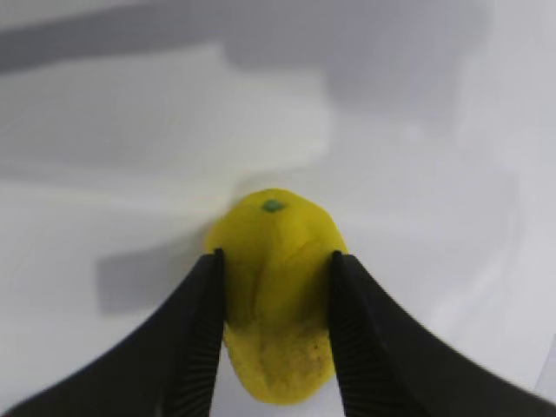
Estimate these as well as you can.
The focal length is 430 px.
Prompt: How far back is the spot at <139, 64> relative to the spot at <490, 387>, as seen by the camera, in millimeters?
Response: 63 mm

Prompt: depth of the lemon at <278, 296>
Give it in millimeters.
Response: 108 mm

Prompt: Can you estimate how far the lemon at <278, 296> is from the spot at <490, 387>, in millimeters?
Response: 55 mm

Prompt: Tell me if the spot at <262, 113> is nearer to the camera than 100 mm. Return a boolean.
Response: False

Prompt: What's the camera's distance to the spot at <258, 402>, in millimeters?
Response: 179 mm

